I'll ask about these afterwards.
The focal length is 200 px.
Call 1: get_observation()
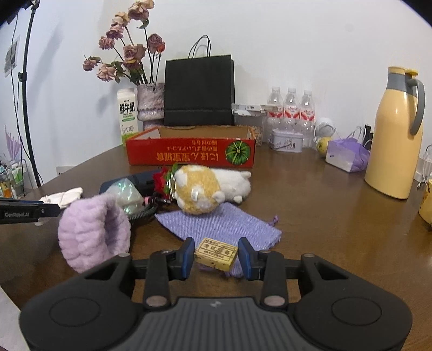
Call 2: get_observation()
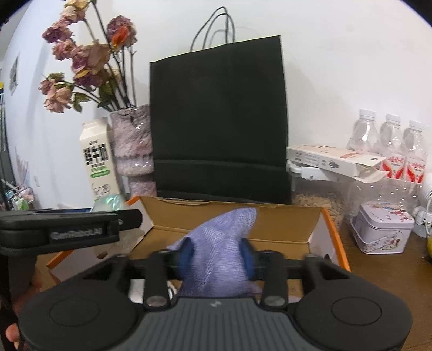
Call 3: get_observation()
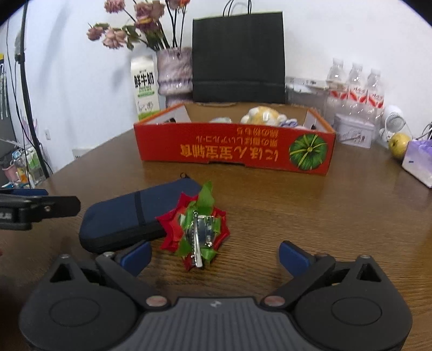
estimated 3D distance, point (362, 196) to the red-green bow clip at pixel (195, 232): 24 cm
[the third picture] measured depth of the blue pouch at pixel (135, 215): 18 cm
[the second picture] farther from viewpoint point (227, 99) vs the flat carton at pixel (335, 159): point (227, 99)
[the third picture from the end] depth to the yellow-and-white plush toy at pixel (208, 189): 24 cm
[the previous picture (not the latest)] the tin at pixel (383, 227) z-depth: 23 cm
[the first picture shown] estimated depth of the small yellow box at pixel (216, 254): 14 cm
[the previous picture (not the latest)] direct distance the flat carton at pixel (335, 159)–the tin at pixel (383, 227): 14 cm
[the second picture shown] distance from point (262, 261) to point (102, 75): 41 cm
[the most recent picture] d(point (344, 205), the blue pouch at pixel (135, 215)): 25 cm
